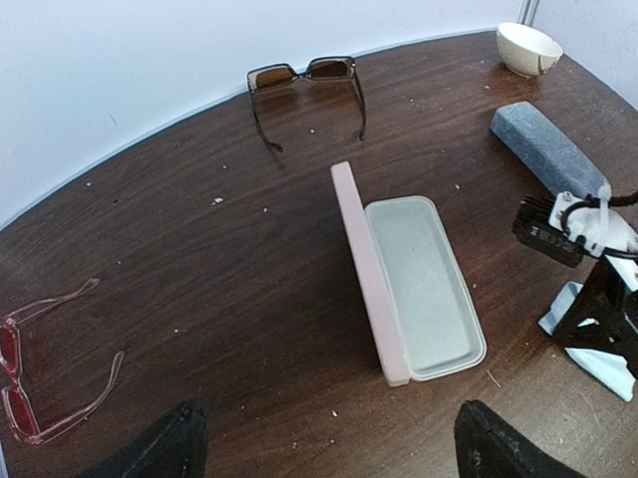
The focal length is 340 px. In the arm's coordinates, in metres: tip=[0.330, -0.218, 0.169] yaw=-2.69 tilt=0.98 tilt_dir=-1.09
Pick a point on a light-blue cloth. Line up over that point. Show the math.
Light-blue cloth: pixel (608, 367)
Going straight down, the gripper lands at: (340, 430)
Offset right in the picture ≈ 0.252 m
Offset up in the picture ≈ 0.021 m
Picture right, in the arm's axes = (cos(yaw), sin(yaw)) = (cos(-2.69), sin(-2.69)) = (-0.900, -0.436)
Picture up, in the arm's axes = (-sin(yaw), cos(yaw)) = (0.436, -0.900)
Move = offset right × picture right + offset up × picture up = 0.252 × (-0.900, -0.436) + 0.021 × (0.436, -0.900) = (-0.218, -0.129) m
Goal = tip + move = (0.330, -0.218) + (-0.218, -0.129) = (0.112, -0.347) m
Distance to move = √((-0.218)² + (-0.129)²) = 0.253 m
Lined up already (within 0.02 m)? 0.253 ≥ 0.02, so no
